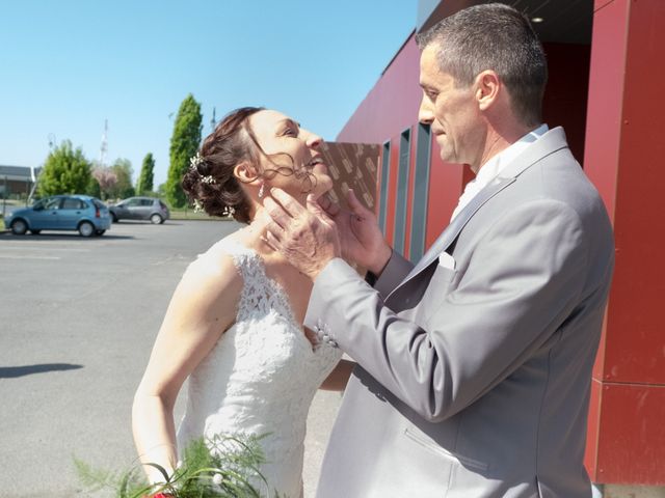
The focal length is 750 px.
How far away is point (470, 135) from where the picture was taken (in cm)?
177

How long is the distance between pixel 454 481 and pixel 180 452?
1236mm

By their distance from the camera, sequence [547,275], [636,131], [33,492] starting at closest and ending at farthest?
[547,275]
[636,131]
[33,492]

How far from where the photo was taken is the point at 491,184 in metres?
1.61

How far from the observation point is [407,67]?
10.9 meters

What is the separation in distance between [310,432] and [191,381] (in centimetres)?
375

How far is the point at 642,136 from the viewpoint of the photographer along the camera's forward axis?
145 inches

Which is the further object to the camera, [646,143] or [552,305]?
[646,143]

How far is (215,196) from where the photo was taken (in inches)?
106

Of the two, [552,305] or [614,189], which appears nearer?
[552,305]

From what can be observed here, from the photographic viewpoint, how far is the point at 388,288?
213 cm

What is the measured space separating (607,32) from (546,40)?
401 centimetres

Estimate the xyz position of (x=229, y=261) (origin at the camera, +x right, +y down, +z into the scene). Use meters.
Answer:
(-0.32, 0.04, 2.32)

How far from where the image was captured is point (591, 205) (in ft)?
4.82

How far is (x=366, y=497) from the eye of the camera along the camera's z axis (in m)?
1.62

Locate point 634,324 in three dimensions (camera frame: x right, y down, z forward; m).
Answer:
(1.52, 0.38, 3.77)

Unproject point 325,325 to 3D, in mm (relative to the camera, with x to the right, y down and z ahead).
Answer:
(-14, 161, 1579)

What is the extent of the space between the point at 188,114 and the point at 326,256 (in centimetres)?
7911

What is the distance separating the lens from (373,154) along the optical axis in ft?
45.7

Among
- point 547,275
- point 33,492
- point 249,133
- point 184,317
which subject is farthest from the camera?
point 33,492

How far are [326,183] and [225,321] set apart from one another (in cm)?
56

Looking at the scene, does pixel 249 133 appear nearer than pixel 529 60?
No

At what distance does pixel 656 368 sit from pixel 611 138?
3.88 feet
